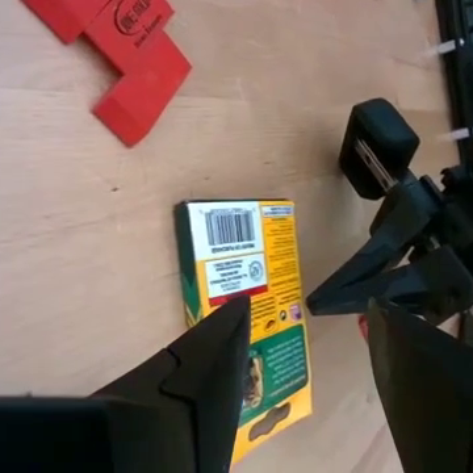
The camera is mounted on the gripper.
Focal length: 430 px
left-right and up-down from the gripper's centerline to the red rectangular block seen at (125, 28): left by 6.5 centimetres, up by 7.6 centimetres
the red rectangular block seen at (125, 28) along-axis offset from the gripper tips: 8.1 centimetres
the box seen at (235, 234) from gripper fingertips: 8.6 centimetres
